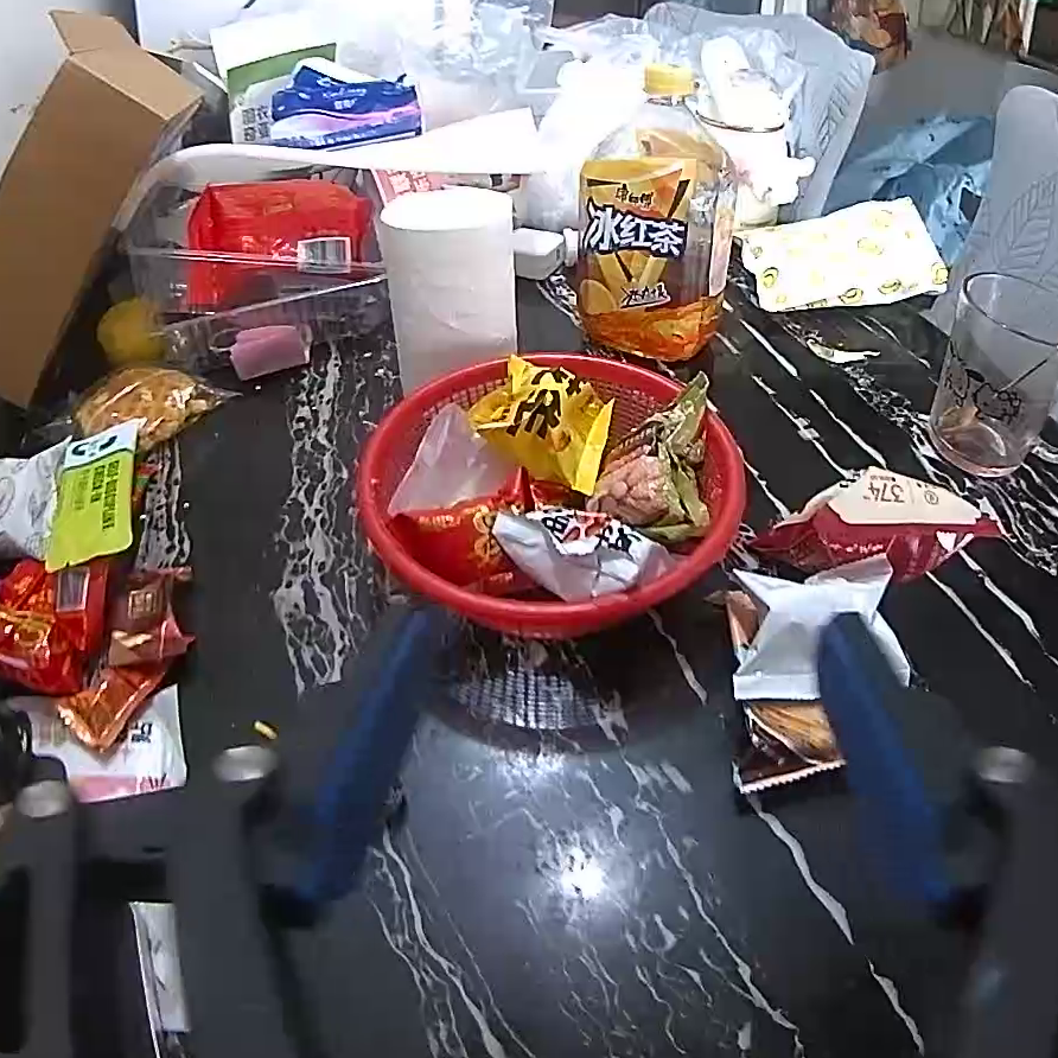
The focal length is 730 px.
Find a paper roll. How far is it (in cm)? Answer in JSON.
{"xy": [445, 241], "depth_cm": 37.1}
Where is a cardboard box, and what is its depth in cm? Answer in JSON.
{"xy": [116, 102], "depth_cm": 33.1}
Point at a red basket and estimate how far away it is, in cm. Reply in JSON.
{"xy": [636, 392], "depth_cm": 39.2}
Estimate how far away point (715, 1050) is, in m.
0.18
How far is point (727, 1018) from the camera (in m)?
0.19
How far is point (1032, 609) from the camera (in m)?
0.34
